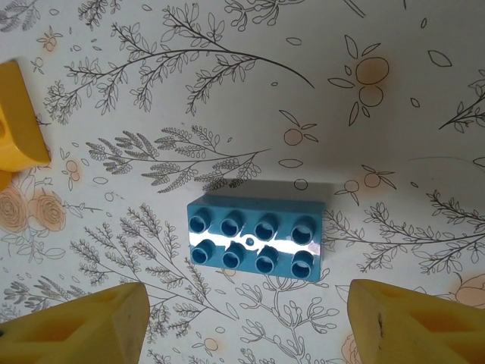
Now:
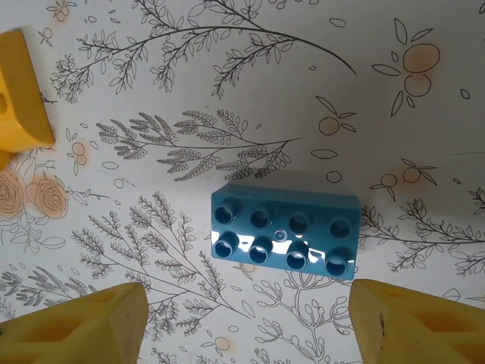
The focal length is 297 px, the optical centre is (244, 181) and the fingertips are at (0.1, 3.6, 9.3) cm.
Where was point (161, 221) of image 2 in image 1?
[148, 231]
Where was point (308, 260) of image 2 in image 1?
[275, 264]
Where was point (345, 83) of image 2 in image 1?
[305, 97]
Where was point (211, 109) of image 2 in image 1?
[186, 125]
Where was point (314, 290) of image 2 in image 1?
[291, 292]
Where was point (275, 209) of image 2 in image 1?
[244, 217]
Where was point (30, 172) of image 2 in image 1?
[31, 189]
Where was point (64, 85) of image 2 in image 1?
[55, 108]
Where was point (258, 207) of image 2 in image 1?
[228, 216]
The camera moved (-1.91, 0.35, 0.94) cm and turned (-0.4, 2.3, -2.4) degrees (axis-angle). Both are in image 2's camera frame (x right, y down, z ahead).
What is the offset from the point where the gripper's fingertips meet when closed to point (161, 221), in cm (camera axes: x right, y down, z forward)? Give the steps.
Same point in image 1: (148, 231)
Lens distortion: small
Without the rotation = (148, 231) rotated by (0.4, -2.3, 2.4) degrees = (133, 225)
Parallax in x = 133 − 161 = -28 px
Pixels from centre = 133 − 244 = -111 px
Depth = (focal length × move right − pixels from centre × move ahead) ÷ parallax = (297 × (-1.91) − (-111) × 0.94) ÷ (-28) = (-567.27 − (-104.34)) ÷ (-28) = -462.93 ÷ (-28) = 16.5 cm
Right of the camera = (x − centre x) × depth ÷ focal length = (161 − 244) × 16.5 ÷ 297 = -4.6 cm
Down from the camera = (y − centre y) × depth ÷ focal length = (221 − 181) × 16.5 ÷ 297 = 2.2 cm
From the fingertips = (right, down, depth) − fingertips = (-4.6, 2.2, 16.5) − (0.1, 3.6, 9.3) = (-4.7, -1.4, 7.2) cm
Between the fingers? no
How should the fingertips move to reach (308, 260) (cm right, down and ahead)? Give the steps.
Same point in image 1: (275, 264)
Lens distortion: small
Without the rotation = (275, 264) rotated by (0.4, -2.3, 2.4) degrees = (260, 262)
Parallax in x = 260 − 308 = -48 px
Pixels from centre = 260 − 244 = 16 px
Depth = (focal length × move right − pixels from centre × move ahead) ÷ parallax = (297 × (-1.91) − 16 × 0.94) ÷ (-48) = (-567.27 − 15.04) ÷ (-48) = -582.31 ÷ (-48) = 12.1 cm
Right of the camera = (x − centre x) × depth ÷ focal length = (308 − 244) × 12.1 ÷ 297 = 2.6 cm
Down from the camera = (y − centre y) × depth ÷ focal length = (260 − 181) × 12.1 ÷ 297 = 3.2 cm
From the fingertips = (right, down, depth) − fingertips = (2.6, 3.2, 12.1) − (0.1, 3.6, 9.3) = (2.5, -0.4, 2.8) cm
Between the fingers? no
